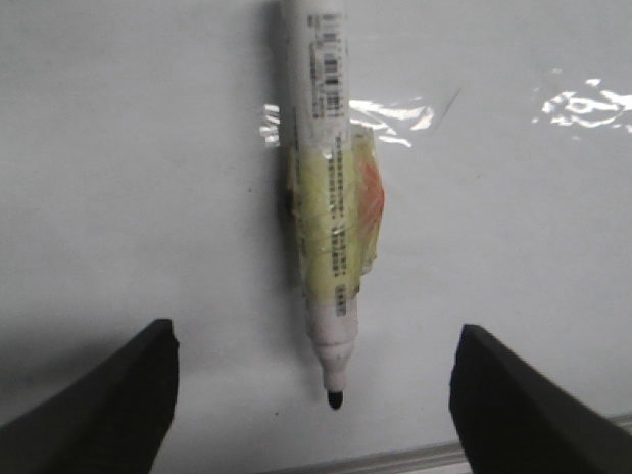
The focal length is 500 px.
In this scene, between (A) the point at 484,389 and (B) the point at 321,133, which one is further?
(B) the point at 321,133

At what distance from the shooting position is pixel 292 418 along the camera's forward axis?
18.7cm

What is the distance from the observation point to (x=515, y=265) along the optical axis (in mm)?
182

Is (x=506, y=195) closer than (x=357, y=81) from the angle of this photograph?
No

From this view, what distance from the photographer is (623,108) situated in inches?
6.69

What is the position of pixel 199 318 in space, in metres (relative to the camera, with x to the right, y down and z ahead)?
(-0.039, 0.027, 0.169)

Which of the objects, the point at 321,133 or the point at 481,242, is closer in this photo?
the point at 321,133

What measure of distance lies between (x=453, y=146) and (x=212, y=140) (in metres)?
0.08

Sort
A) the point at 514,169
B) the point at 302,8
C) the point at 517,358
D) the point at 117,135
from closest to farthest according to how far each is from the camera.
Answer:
the point at 517,358
the point at 302,8
the point at 117,135
the point at 514,169

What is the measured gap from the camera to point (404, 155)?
0.16m

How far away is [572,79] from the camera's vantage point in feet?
0.54

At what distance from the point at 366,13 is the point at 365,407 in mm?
136

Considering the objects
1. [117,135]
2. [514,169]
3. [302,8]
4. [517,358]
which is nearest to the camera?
[517,358]

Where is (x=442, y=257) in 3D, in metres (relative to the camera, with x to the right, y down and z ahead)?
(0.044, 0.007, 0.176)

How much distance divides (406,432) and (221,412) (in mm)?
71

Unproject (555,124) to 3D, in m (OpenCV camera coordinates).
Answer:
(0.080, -0.038, 0.167)

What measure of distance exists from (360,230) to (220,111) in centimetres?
5.5

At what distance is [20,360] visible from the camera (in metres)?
0.16

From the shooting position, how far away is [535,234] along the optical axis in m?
0.18

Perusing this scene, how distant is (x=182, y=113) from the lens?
0.483ft

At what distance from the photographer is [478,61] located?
15.6 cm

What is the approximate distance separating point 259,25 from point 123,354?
0.321ft

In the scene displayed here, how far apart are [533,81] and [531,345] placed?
9.8 centimetres
